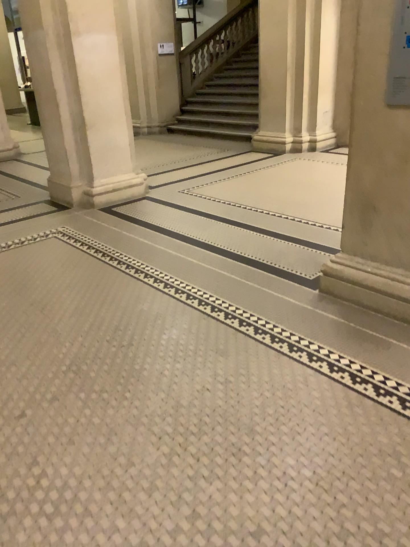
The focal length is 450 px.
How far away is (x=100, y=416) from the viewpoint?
6.78ft

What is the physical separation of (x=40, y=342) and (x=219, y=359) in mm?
1078

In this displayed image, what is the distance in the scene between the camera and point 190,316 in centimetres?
284

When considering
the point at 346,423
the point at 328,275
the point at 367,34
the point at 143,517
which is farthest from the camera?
the point at 328,275

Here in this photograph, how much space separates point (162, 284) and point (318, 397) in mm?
1498

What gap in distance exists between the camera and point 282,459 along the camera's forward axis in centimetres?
179

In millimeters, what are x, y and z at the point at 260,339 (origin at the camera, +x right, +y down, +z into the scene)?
(319, 408, 2570)

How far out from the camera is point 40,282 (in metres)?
3.42

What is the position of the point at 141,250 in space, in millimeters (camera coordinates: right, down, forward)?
(-541, -150, 3898)

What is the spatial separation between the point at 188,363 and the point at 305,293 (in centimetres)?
102

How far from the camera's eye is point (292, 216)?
445 cm

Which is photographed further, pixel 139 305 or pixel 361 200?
pixel 139 305

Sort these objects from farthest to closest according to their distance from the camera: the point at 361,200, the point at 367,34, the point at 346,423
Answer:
the point at 361,200 > the point at 367,34 > the point at 346,423

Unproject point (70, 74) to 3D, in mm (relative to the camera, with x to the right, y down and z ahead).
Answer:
(-1381, -1991, 4699)

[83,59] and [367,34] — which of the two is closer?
[367,34]

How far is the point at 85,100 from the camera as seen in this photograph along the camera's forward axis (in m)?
4.91

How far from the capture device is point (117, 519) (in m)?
1.59

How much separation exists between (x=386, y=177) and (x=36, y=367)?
2173mm

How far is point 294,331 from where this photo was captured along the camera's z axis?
2619 mm

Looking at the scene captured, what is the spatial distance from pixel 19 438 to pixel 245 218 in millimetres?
3069

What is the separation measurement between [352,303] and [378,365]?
641 mm

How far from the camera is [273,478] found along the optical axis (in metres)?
1.71

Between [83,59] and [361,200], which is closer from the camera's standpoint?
[361,200]
